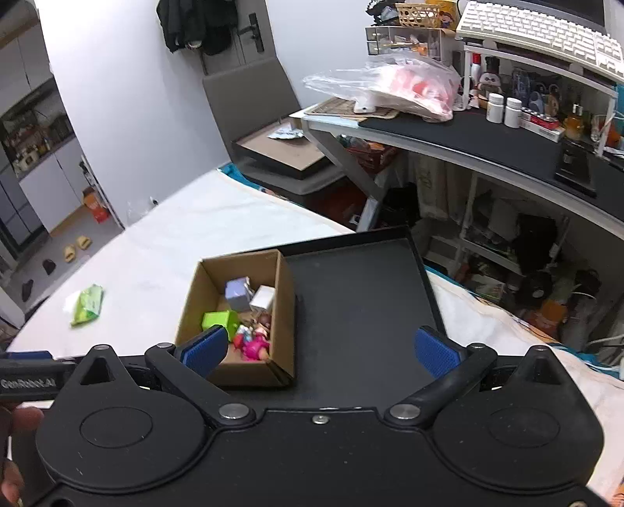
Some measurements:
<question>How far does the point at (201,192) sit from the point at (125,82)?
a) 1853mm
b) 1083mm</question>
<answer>b)</answer>
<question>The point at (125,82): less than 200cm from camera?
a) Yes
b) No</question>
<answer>a)</answer>
